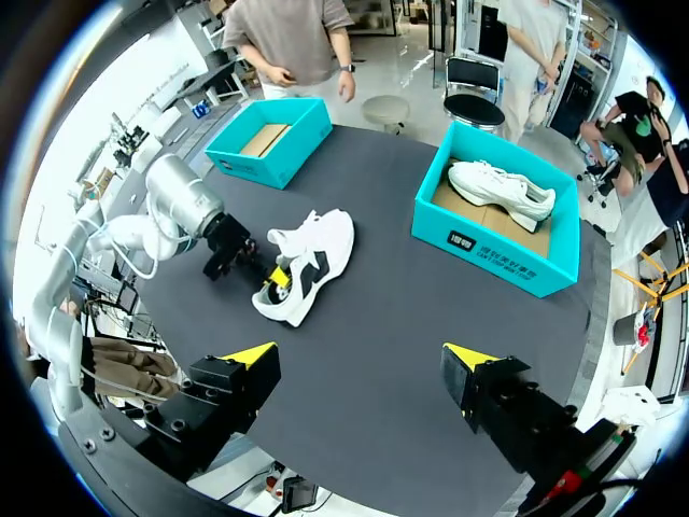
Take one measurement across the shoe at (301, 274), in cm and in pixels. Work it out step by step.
Real size ≈ 24.7 cm
Endpoints: (289, 323), (316, 215)
Size in the image = √((316 − 289)² + (323 − 215)²) = 111 px
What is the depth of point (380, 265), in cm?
50.7
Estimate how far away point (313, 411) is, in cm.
41.9
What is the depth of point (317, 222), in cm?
49.7
